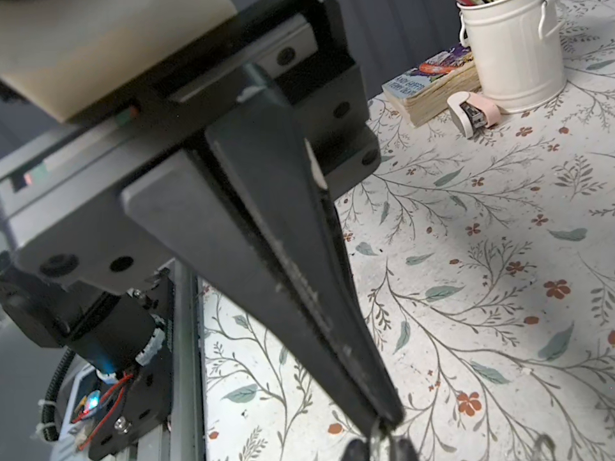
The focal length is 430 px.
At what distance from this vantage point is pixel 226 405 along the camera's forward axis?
1.190 feet

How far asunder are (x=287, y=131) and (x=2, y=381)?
2.016 ft

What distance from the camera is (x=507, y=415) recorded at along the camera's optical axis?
0.23m

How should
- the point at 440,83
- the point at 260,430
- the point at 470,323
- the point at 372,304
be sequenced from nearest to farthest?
1. the point at 470,323
2. the point at 260,430
3. the point at 372,304
4. the point at 440,83

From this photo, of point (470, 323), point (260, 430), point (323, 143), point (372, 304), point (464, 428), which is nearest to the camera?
point (323, 143)

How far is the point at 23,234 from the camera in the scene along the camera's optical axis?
11.0 cm

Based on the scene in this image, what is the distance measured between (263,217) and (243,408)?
0.28 metres

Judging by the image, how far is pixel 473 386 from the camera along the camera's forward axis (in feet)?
0.85

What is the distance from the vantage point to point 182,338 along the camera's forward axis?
457mm

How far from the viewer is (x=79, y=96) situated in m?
0.11

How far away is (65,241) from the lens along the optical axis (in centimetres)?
11.5

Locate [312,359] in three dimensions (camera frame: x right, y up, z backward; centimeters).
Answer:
(0.2, -2.7, -10.0)

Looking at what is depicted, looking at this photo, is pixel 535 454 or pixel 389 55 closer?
pixel 535 454

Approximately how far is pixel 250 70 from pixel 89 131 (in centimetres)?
4.2

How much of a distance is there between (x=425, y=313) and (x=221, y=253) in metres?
0.25

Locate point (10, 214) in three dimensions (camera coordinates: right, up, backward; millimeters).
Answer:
(-67, 4, -113)

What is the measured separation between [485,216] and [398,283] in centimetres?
9.5

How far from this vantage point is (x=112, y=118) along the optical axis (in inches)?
4.56

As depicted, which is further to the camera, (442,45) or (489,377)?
(442,45)

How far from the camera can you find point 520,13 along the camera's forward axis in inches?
14.77

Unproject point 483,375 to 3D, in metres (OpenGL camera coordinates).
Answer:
(0.112, -0.086, -0.260)

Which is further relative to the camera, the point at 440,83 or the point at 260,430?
the point at 440,83
